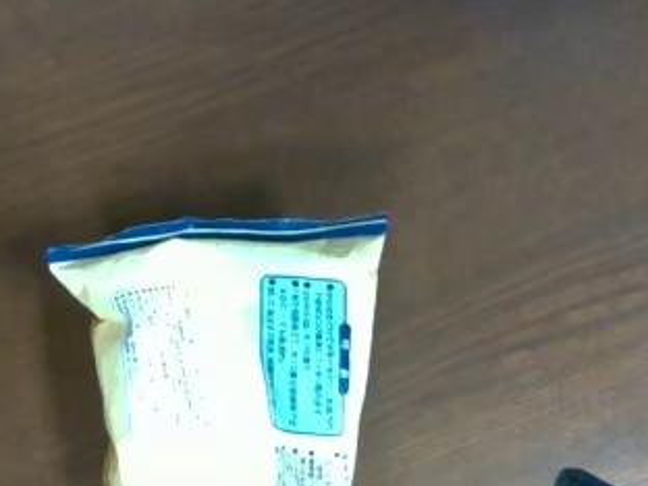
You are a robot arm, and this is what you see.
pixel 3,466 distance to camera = 28 centimetres.
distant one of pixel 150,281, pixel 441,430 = Pixel 441,430.
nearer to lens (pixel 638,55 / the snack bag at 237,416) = The snack bag at 237,416.
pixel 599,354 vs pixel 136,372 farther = Pixel 599,354.
